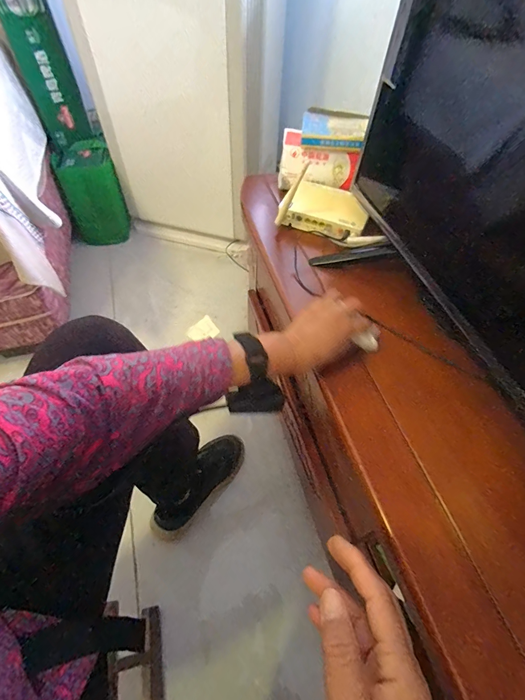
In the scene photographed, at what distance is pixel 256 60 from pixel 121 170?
2.021 ft

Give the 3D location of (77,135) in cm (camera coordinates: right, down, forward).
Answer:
(-61.5, -71.2, 115.8)

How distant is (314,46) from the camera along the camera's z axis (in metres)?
1.007

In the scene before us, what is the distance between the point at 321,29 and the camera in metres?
0.974

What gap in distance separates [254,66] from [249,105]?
0.327 ft

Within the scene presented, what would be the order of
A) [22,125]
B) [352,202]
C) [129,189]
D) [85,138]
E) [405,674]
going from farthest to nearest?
1. [129,189]
2. [85,138]
3. [22,125]
4. [352,202]
5. [405,674]

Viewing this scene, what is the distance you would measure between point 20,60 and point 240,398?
1.271 m

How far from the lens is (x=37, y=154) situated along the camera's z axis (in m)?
1.015

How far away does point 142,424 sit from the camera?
0.343 m

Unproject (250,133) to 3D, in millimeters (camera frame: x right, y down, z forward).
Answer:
(-36, -659, 1062)

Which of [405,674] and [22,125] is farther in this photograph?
[22,125]

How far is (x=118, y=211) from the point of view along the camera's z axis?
1.308 meters

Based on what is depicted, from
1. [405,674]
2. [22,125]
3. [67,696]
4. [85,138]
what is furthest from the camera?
[85,138]

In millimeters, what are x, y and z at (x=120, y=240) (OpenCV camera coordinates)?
(-554, -428, 1357)

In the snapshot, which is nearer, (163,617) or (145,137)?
(163,617)

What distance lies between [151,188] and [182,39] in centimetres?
48.5

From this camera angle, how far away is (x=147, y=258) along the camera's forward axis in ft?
4.329

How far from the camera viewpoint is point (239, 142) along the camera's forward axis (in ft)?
3.251

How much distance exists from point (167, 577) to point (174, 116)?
1.492m

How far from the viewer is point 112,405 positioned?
317 millimetres

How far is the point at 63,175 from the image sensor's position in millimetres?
1181

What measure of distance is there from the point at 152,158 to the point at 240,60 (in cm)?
61.6

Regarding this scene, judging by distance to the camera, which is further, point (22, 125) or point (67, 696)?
point (22, 125)
